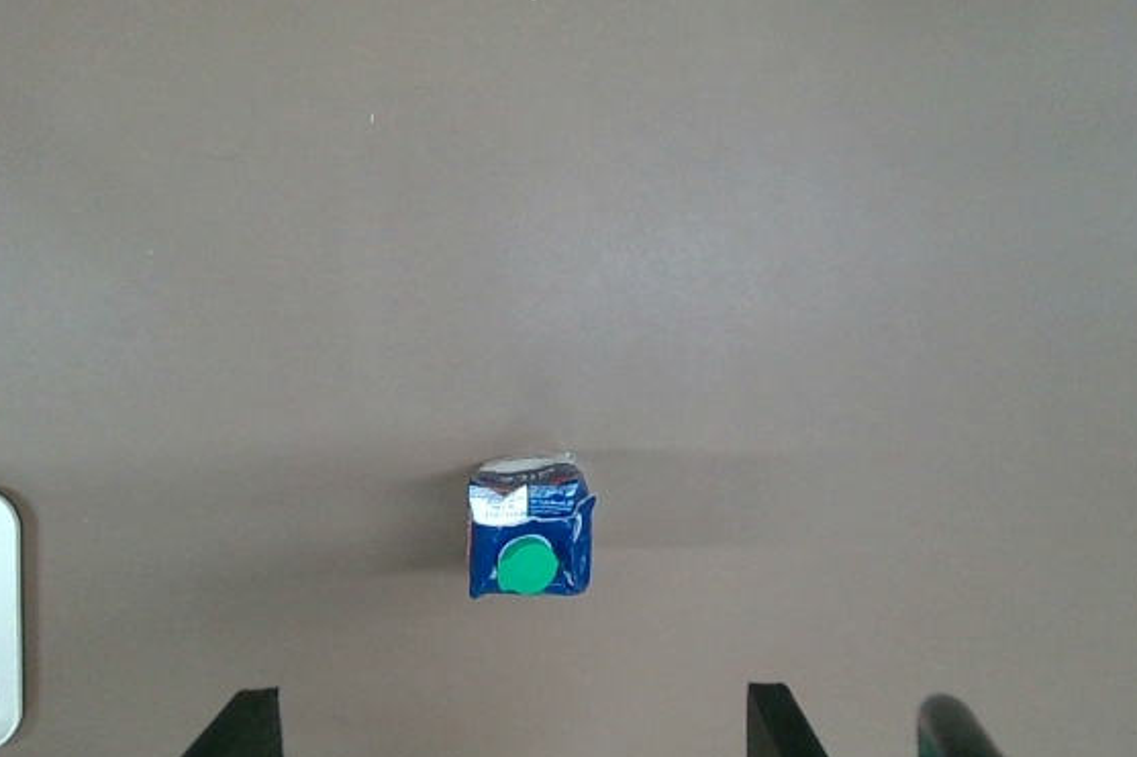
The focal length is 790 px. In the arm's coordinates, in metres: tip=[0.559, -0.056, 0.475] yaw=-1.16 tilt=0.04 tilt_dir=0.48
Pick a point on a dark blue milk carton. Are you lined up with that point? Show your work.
Dark blue milk carton: at (531, 500)
Going straight down, the gripper lands at: (548, 440)
Gap right in the image ~ -0.007 m
Gap up in the image ~ -0.012 m
Image right, in the arm's axes = (cos(yaw), sin(yaw)) = (cos(-1.16), sin(-1.16)) = (0.399, -0.917)
Image up, in the arm's axes = (-sin(yaw), cos(yaw)) = (0.917, 0.399)
Move = gap right * image right + gap up * image up = -0.007 * (0.399, -0.917) + (-0.012) * (0.917, 0.399) = (-0.014, 0.002) m
Target = tip + move = (0.559, -0.056) + (-0.014, 0.002) = (0.545, -0.054) m
Distance to move = sqrt((-0.014)**2 + 0.002**2) = 0.014 m
Lined up (within 0.02 m)? 0.014 < 0.02, so yes
